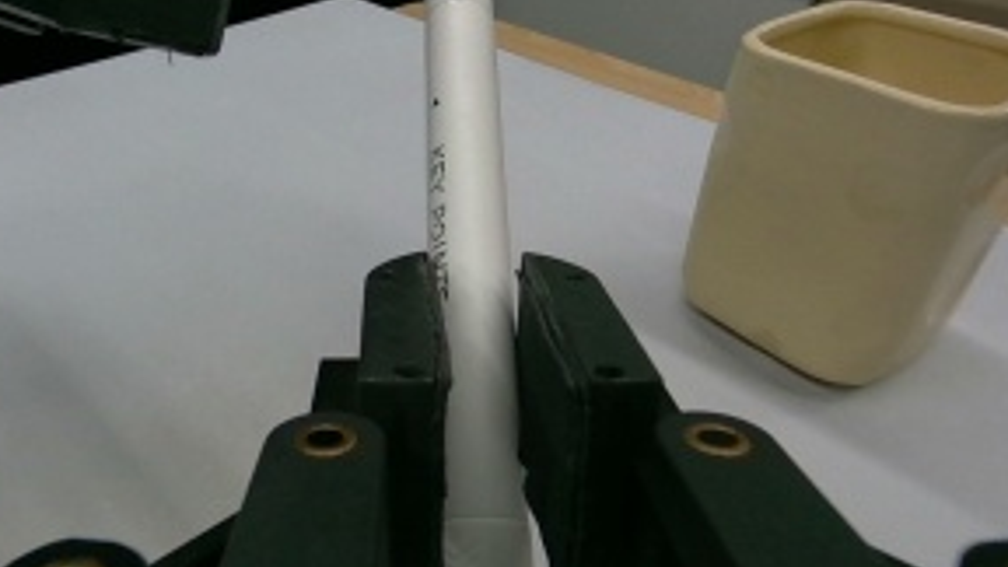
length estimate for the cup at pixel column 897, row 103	13.2 cm.
